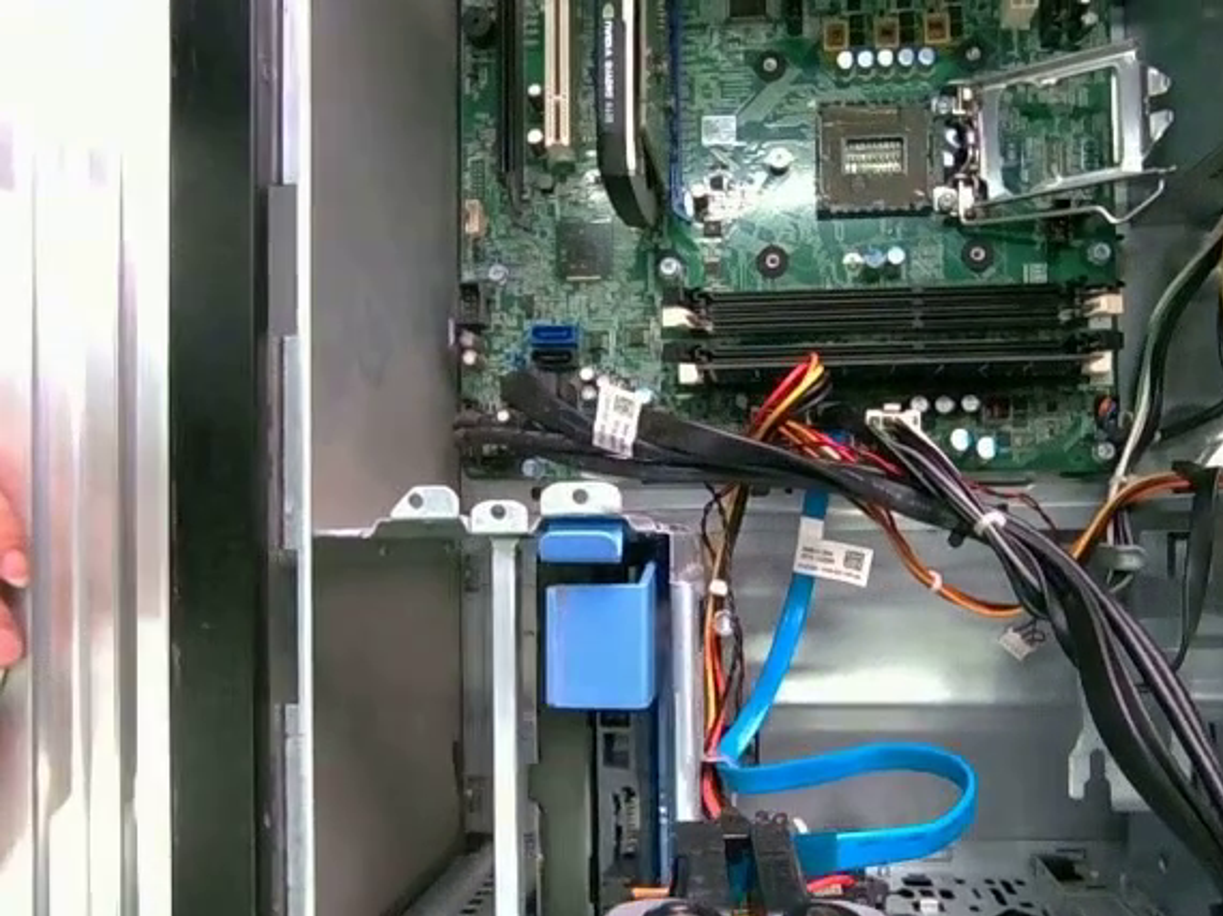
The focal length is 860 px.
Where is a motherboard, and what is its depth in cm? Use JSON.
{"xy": [713, 191], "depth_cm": 32.0}
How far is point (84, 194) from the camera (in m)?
0.363
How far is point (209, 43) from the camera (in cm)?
17.1
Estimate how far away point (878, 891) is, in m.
0.294
